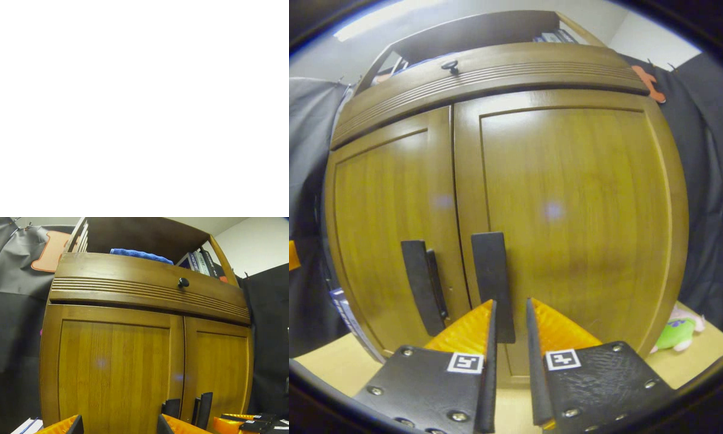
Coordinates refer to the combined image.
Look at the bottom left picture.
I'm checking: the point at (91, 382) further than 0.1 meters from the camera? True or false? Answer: True.
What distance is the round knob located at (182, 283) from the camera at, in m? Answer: I'd estimate 0.325 meters.
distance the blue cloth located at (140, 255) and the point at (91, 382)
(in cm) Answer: Around 35.2 centimeters, point to point.
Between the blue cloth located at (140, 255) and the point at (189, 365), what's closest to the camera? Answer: The nearer one is the point at (189, 365).
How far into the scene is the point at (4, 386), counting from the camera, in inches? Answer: I'd estimate 13.9 inches.
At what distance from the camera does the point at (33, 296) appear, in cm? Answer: Looks like 51.2 centimeters.
